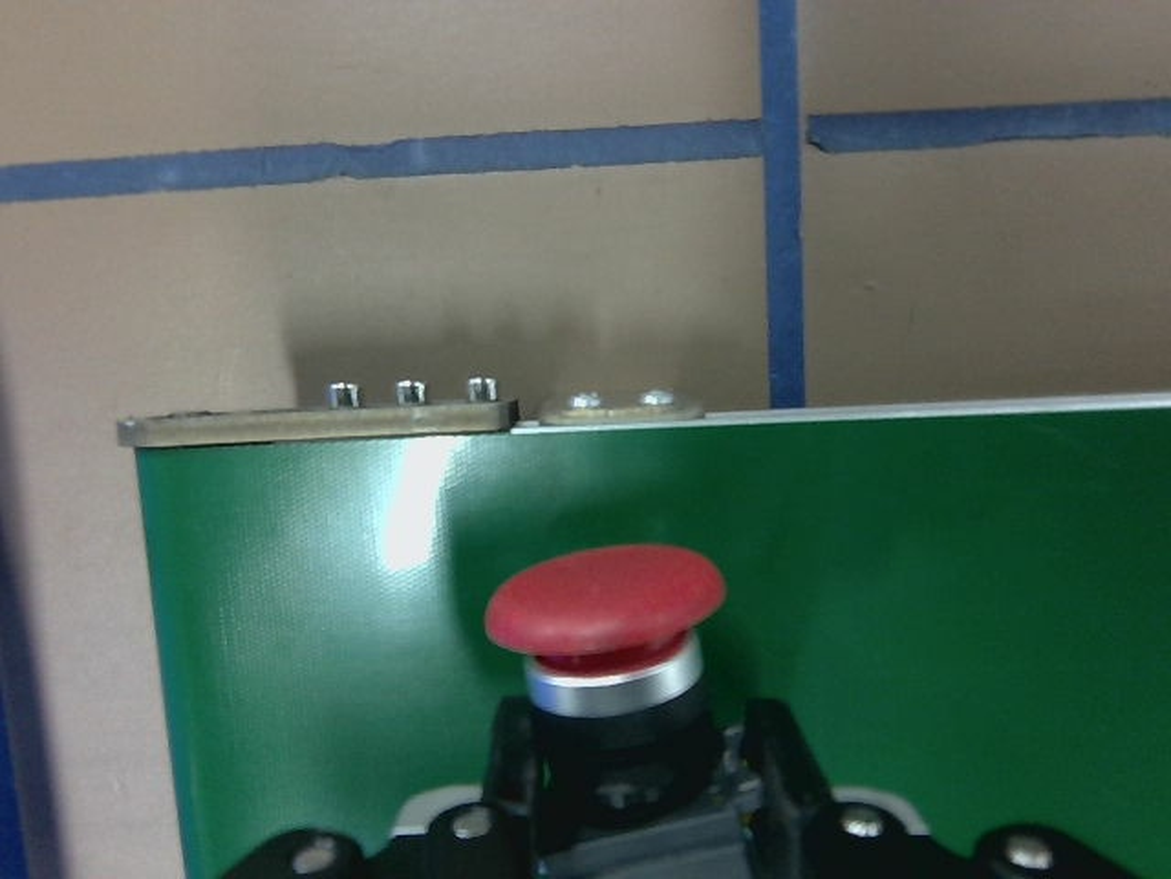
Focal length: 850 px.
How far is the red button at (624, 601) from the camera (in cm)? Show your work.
Real size ≈ 4.3 cm
Edge pixels: (485, 619), (723, 590)
Size in the image = √((723 - 485)² + (619 - 590)²) = 240 px
Distance from the camera = focal length × real size / size in the image = 850 × 4.3 / 240 = 15.2 cm
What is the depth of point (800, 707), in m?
0.178
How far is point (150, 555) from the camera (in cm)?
17.7
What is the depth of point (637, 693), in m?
0.140
